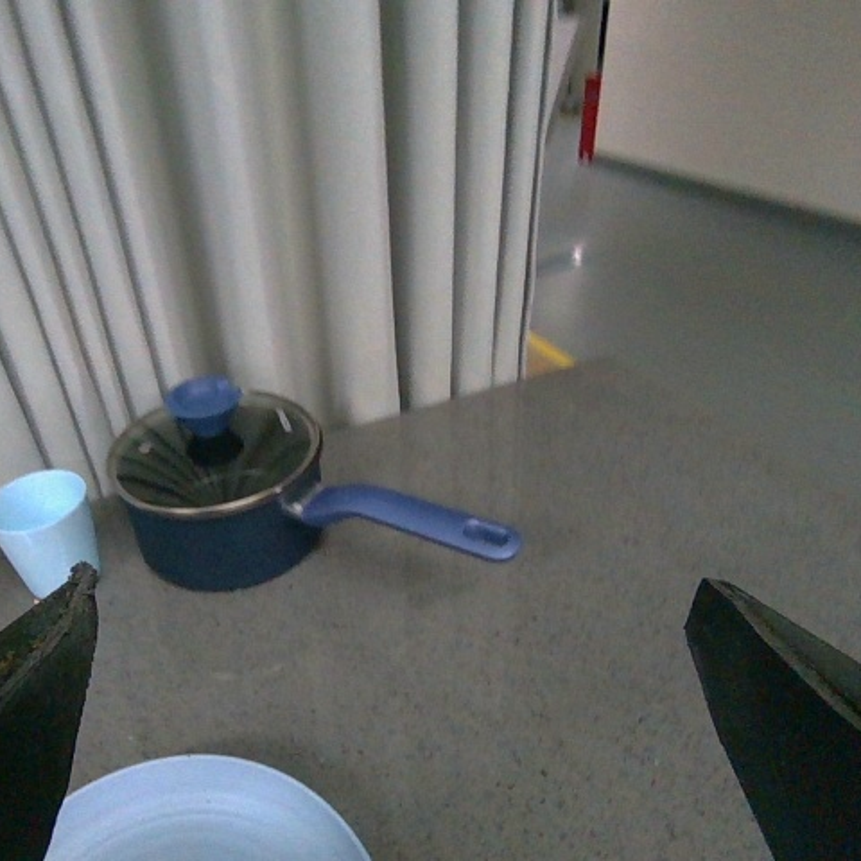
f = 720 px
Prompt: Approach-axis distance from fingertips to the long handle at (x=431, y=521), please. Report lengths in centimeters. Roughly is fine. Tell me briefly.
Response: Roughly 29 cm.

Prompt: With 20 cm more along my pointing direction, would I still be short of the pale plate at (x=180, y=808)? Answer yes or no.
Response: No

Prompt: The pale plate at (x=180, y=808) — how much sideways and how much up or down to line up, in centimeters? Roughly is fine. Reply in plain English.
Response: 9 cm to the left and 30 cm down, then it's aligned.

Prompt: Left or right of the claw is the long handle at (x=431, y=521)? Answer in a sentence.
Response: I'd say right.

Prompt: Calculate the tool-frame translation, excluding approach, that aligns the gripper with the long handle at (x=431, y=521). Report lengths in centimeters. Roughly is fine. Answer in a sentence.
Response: The alignment correction needed for the long handle at (x=431, y=521) in the tool frame is 6 cm to the right and 20 cm down.

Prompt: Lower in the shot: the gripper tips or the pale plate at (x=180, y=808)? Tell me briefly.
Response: The pale plate at (x=180, y=808) is lower in the shot.

